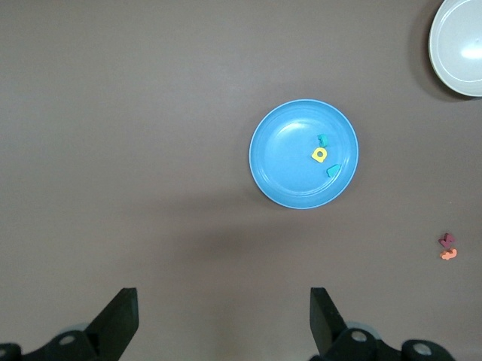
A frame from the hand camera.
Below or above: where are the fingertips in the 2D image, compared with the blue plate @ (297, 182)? below
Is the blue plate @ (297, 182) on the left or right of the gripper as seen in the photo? right
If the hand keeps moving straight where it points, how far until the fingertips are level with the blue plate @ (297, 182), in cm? 38.8
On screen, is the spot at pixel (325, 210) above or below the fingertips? above
